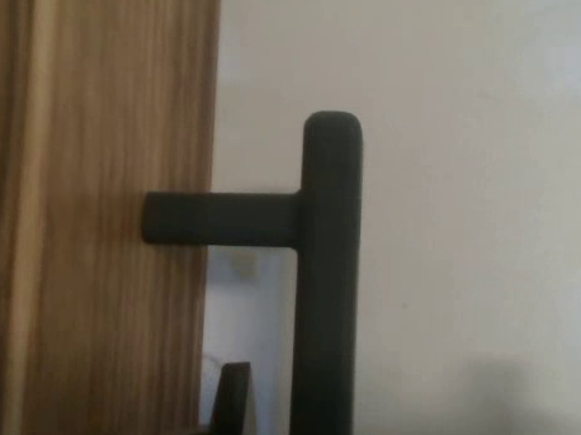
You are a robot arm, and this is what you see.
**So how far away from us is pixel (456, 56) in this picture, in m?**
Around 0.233m.

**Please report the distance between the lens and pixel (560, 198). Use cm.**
Around 22.4cm.

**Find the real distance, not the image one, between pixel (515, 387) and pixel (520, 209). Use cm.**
Around 5.1cm.

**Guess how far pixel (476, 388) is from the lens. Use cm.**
Around 21.8cm.

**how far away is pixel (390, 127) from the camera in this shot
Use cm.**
Around 23.1cm.

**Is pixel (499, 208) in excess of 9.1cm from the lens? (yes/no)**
Yes.

